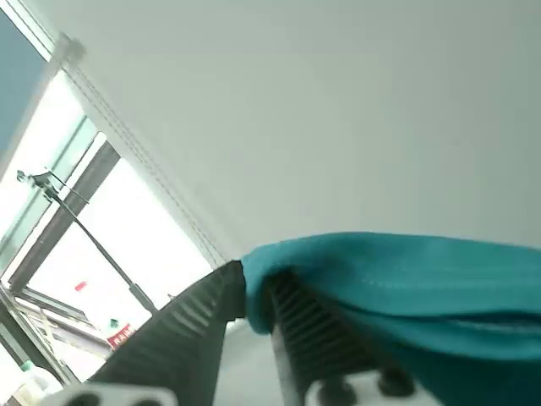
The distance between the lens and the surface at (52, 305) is 1.131 meters.
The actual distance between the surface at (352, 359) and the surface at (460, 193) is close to 0.433 meters.
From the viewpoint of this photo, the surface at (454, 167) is 0.462 meters away.
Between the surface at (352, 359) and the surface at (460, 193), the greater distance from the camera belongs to the surface at (460, 193).
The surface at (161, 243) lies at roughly 0.981 meters from the camera.
